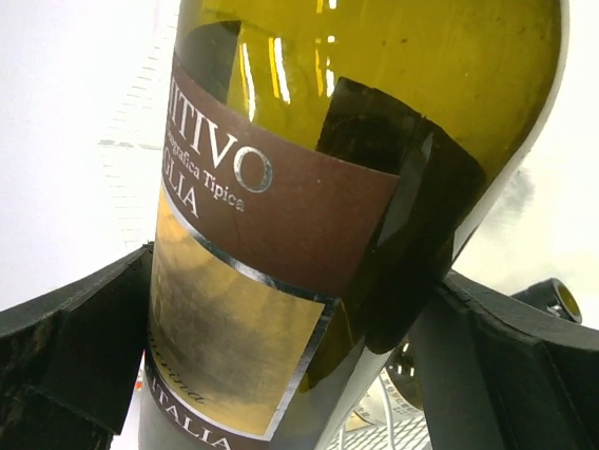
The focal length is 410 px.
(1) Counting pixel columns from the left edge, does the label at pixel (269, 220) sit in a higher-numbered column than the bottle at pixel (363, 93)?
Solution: No
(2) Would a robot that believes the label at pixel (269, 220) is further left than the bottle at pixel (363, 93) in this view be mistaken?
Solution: No
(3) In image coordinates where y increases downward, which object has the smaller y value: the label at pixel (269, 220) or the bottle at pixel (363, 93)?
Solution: The bottle
